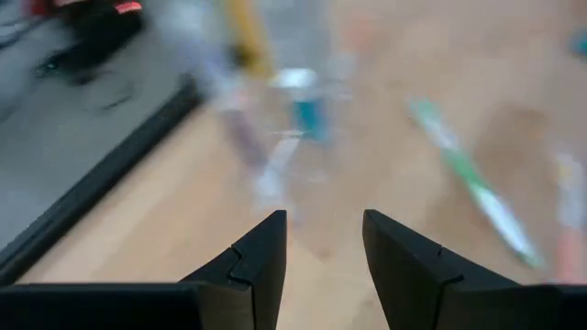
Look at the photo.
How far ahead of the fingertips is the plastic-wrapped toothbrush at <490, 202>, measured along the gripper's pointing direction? 13.5 cm
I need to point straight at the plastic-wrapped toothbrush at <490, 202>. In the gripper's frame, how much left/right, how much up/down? right by 15.8 cm; down by 6.0 cm
